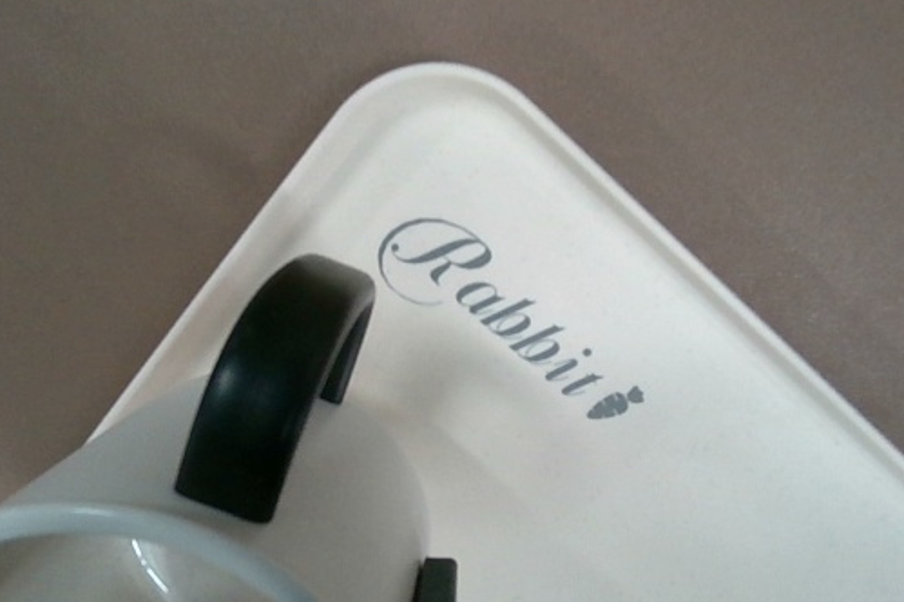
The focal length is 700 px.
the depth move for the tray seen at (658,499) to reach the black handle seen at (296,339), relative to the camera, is closer
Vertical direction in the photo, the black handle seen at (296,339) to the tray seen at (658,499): down.
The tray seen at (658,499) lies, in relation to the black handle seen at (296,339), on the right side of it in the image.
